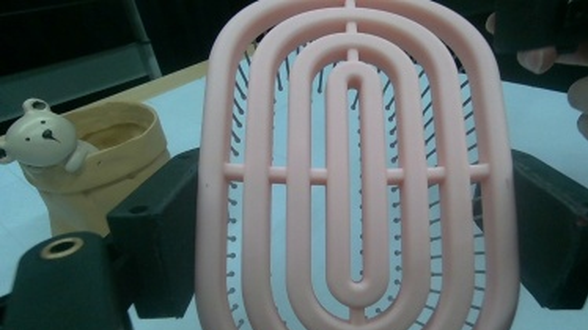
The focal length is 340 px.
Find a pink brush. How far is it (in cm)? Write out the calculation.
Location: (304, 316)
Edges: (200, 188), (511, 188)
Size in the image = 511 - 200 = 311 px
True size ≈ 7.6 cm
Distance = focal length * true size / size in the image = 340 * 7.6 / 311 = 8.3 cm
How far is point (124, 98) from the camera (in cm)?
45.4
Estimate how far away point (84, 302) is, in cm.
5.3
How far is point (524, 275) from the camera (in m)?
0.086
